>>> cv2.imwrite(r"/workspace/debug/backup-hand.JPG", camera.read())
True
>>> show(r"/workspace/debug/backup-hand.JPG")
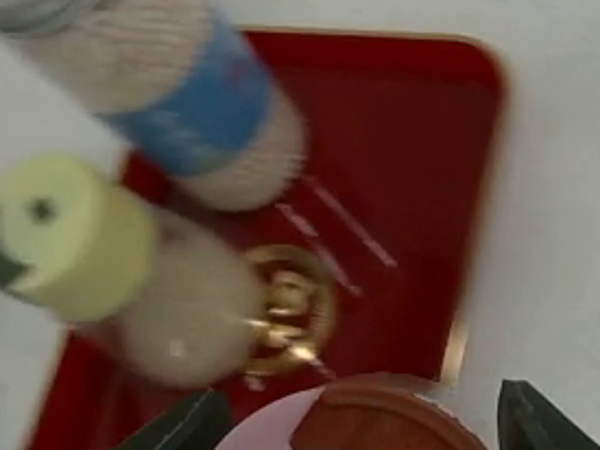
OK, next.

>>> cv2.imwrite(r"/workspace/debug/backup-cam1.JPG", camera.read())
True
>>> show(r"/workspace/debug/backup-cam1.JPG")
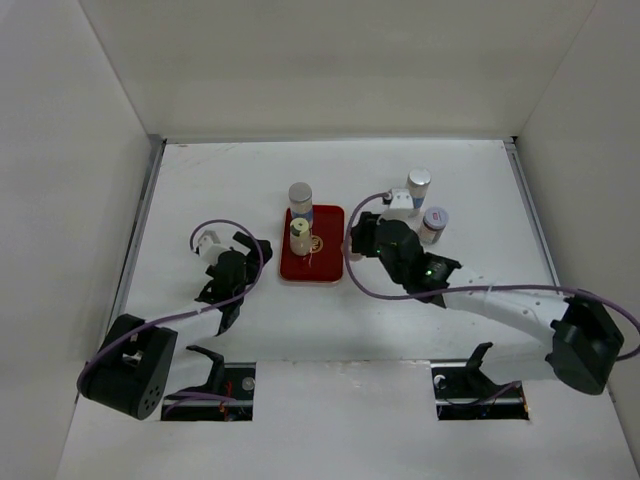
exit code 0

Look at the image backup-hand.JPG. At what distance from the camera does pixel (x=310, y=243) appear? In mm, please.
About 357 millimeters
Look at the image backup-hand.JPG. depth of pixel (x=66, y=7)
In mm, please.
About 254 millimeters
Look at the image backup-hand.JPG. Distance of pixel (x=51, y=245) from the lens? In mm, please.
About 266 millimeters
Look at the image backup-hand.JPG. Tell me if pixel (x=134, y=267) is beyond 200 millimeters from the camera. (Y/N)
Y
